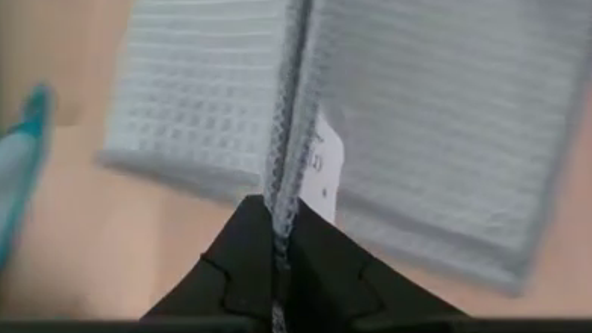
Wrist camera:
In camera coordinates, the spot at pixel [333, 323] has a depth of 2.6 inches.
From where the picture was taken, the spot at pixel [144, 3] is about 8.9 inches away.
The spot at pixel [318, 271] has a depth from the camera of 2.9 inches.
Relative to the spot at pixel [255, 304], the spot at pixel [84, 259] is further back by 6.3 inches.
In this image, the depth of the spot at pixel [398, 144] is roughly 8.7 inches.
